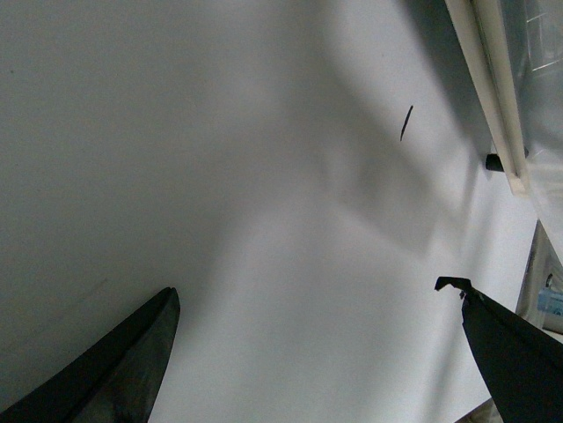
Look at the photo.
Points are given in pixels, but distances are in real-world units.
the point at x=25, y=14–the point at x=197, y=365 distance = 10 centimeters.
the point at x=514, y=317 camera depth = 8 centimeters.
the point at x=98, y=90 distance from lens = 8 centimeters.
